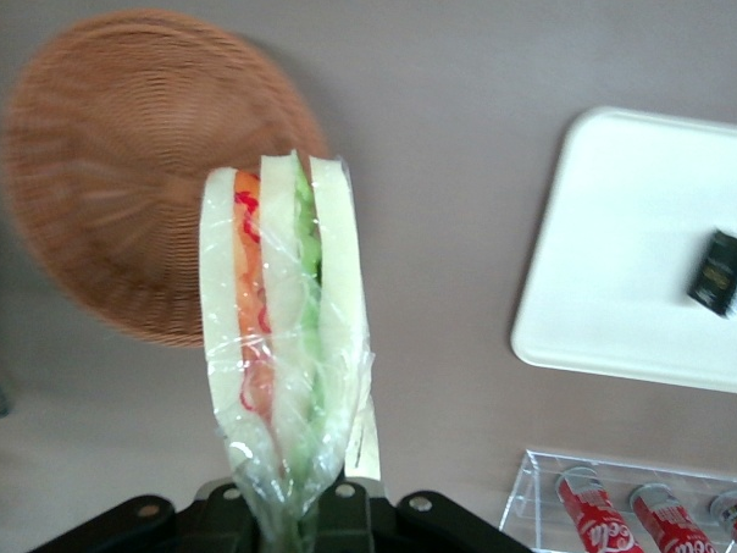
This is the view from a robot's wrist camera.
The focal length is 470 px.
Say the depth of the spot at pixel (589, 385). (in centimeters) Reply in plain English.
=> The scene depth at the spot at pixel (589, 385) is 52.7 centimeters.
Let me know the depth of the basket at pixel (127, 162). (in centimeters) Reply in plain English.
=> Looking through the camera, the basket at pixel (127, 162) is about 44.3 centimeters away.
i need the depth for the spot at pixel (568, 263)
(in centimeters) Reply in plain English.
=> The spot at pixel (568, 263) has a depth from the camera of 47.5 centimeters.
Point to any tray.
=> (629, 248)
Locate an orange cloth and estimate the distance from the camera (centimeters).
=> I can't answer that: there isn't an orange cloth in the photo.
